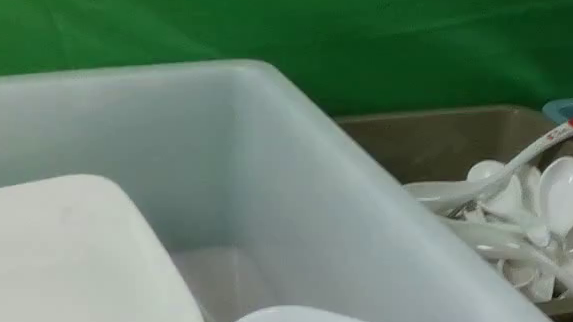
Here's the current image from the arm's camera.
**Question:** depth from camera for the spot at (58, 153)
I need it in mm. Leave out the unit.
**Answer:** 643

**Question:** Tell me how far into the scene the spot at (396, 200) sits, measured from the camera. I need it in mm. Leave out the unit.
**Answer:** 472

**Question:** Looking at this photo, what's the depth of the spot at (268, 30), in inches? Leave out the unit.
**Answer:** 27.0

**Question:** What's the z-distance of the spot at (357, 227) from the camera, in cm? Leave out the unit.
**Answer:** 51.1

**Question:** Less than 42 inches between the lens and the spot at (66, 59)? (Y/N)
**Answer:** Y

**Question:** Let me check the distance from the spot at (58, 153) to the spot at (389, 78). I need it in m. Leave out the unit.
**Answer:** 0.264

